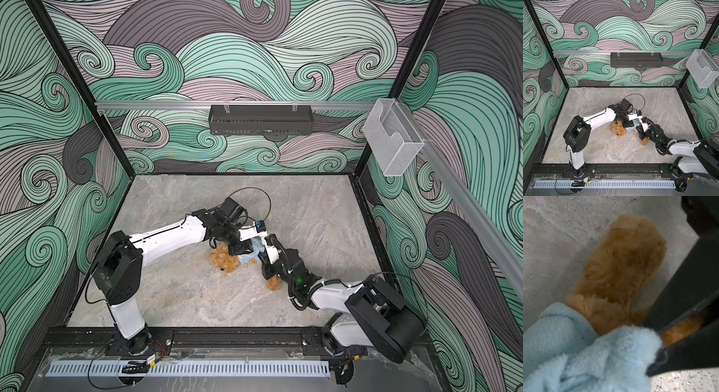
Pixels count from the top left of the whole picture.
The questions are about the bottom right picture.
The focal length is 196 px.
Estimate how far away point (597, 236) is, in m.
0.213
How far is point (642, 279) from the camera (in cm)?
15.7
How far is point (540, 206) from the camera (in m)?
0.214
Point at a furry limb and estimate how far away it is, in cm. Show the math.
Location: (618, 268)
Edges: (589, 258), (643, 286)
Size in the image = sqrt((643 - 589)**2 + (286 - 258)**2) = 61 px
Actual size ~ 4.8 cm
Distance from the camera = focal length * actual size / size in the image = 196 * 4.8 / 61 = 15.4 cm
